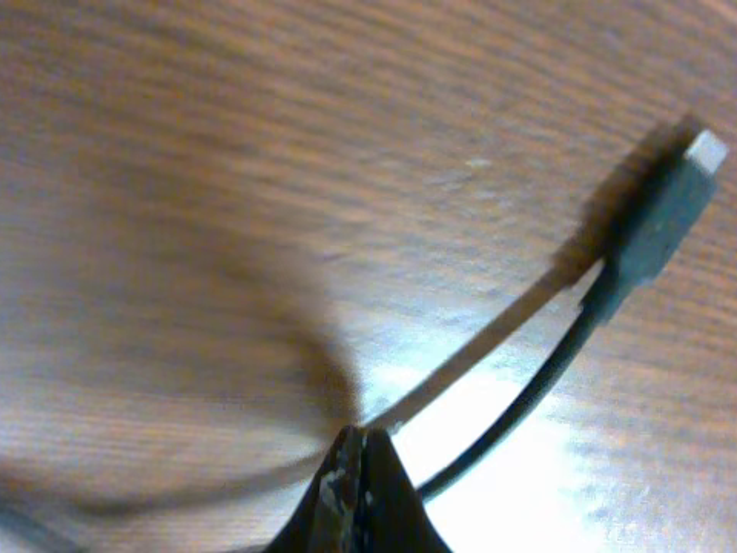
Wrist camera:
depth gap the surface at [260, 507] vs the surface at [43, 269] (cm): 2.7
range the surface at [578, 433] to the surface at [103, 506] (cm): 10.8
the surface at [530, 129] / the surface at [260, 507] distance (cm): 9.5
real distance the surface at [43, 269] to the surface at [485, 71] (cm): 8.0
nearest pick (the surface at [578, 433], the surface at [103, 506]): surface at [103, 506]
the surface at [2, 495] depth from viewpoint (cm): 9.1
